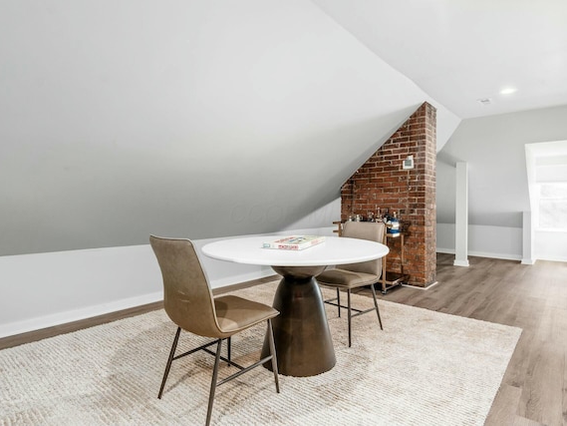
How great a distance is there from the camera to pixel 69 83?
75.1 inches

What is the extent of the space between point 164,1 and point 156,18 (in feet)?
0.33

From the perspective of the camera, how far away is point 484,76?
11.2 feet

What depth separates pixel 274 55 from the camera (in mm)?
2419

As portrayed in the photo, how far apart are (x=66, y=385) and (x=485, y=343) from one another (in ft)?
9.53

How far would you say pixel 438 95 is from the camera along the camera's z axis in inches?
160

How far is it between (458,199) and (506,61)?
314 cm

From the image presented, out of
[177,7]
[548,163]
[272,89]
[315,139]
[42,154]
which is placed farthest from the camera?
[548,163]

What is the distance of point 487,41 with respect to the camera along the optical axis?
2674 millimetres

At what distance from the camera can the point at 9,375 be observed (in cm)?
220

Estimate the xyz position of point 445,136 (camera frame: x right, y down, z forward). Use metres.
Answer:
(2.56, -1.21, 5.29)

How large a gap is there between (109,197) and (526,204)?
6476 millimetres

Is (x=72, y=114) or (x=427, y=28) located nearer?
(x=72, y=114)

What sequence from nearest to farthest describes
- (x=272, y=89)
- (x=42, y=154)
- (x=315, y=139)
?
1. (x=42, y=154)
2. (x=272, y=89)
3. (x=315, y=139)

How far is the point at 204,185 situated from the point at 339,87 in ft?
5.14

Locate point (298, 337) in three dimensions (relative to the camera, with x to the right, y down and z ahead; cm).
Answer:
(10, 79, 214)

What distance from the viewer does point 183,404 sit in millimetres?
1841

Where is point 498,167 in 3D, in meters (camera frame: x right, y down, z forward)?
(3.55, -0.76, 5.50)

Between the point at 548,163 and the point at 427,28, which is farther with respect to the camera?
the point at 548,163

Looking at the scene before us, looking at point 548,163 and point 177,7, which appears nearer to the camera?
point 177,7

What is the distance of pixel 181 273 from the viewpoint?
1635mm

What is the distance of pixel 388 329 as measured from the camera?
286cm

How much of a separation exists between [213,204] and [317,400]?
7.79 ft
